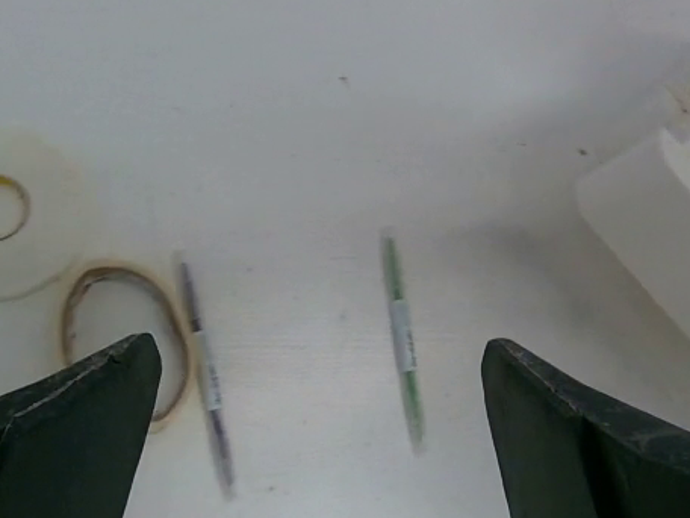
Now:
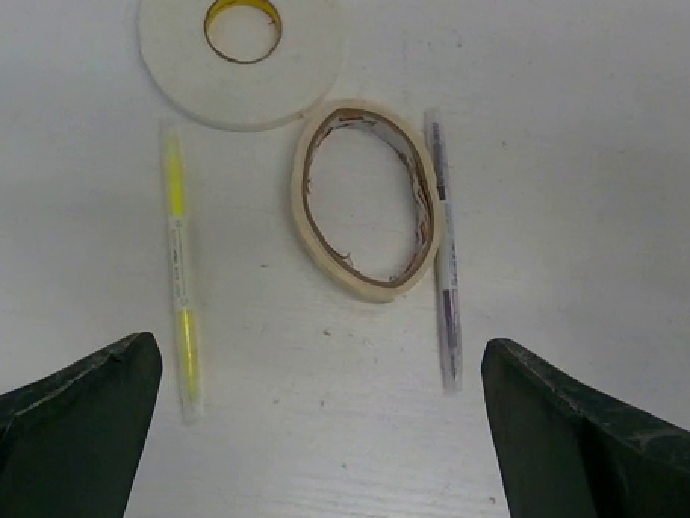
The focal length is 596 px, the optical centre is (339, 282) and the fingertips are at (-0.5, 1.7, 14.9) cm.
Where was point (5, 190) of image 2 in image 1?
out of view
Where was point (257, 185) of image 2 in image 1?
[22, 349]
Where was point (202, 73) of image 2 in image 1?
out of view
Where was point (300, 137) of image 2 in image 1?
[57, 298]
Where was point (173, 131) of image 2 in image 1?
out of view
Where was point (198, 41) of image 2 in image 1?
out of view
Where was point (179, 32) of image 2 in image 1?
out of view
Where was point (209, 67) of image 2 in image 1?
out of view
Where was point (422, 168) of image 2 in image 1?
[173, 308]
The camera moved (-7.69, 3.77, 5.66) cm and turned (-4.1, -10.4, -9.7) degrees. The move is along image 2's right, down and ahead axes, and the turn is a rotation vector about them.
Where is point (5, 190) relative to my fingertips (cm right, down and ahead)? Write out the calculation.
Same point in image 1: out of view, so can't triangulate
Estimated depth ≈ 29.6 cm
Right of the camera ≈ -16.8 cm
Down from the camera ≈ -4.7 cm
From the fingertips = (right, down, depth) - fingertips = (-16.8, -4.7, 29.6) - (-0.5, 1.7, 14.9) = (-16.3, -6.4, 14.7) cm
Would closing now pinch that exact spot? no
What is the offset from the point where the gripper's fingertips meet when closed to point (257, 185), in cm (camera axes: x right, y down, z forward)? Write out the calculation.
Same point in image 1: (22, 349)
Lens distortion: small
With the camera's turn undone = (22, 349) rotated by (4.1, 10.4, 9.7) degrees = (147, 261)
Parallax in x = 147 - 257 = -110 px
Pixels from centre = 147 - 339 = -192 px
Depth = (focal length * move right - pixels from centre * move ahead) / parallax = (596 * (-7.69) - (-192) * 5.66) / (-110) = (-4583.24 - (-1086.72)) / (-110) = -3496.52 / (-110) = 31.8 cm
Right of the camera = (x - centre x) * depth / focal length = (257 - 339) * 31.8 / 596 = -4.4 cm
Down from the camera = (y - centre y) * depth / focal length = (185 - 282) * 31.8 / 596 = -5.2 cm
From the fingertips = (right, down, depth) - fingertips = (-4.4, -5.2, 31.8) - (-0.5, 1.7, 14.9) = (-3.9, -6.9, 16.9) cm
Would closing now pinch that exact spot? no
